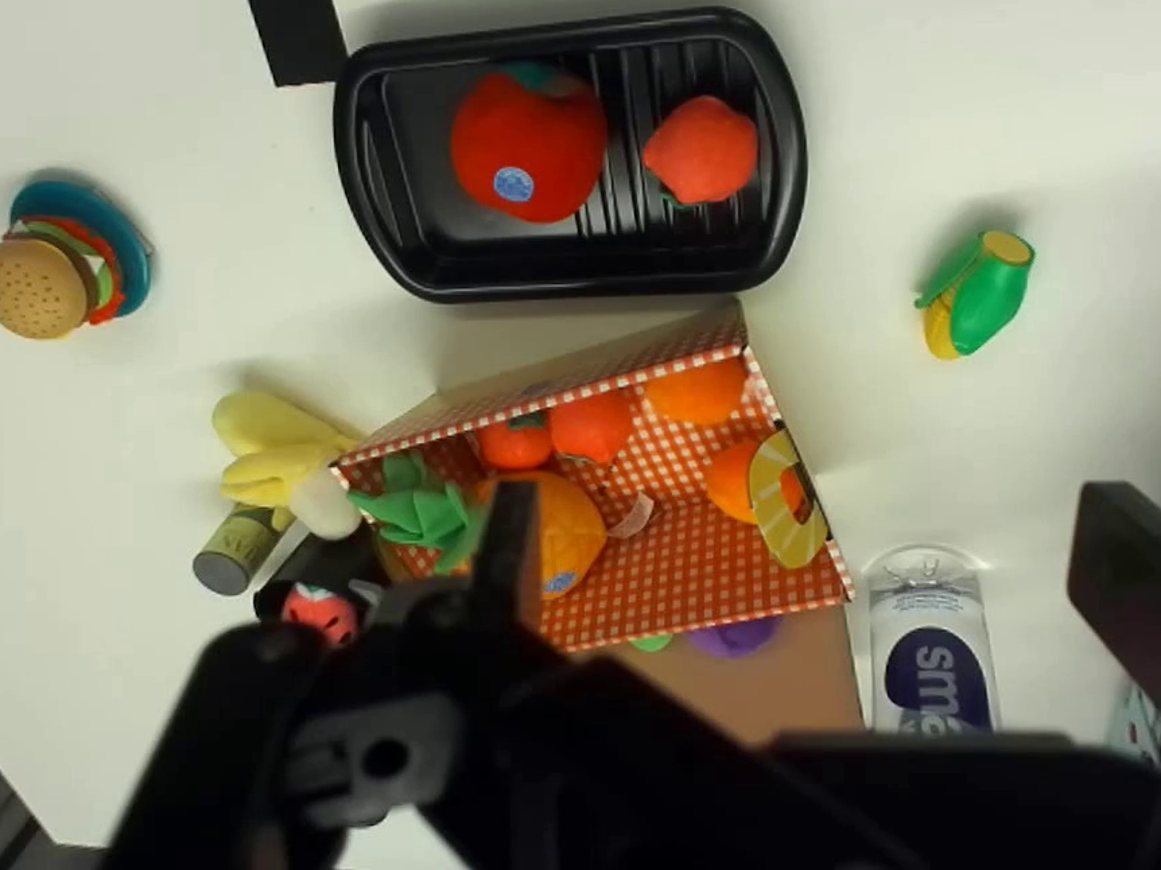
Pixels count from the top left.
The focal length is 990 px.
In this image, is the tray narrower than 0.1m?
Options: No | Yes
No

Give me the longest visible dimension of the tray.
Options: 1.164m | 0.264m | 0.554m
0.264m

Looking at this photo, what's the depth of the tomato?
Options: 0.251m | 0.478m | 0.132m | 0.910m
0.478m

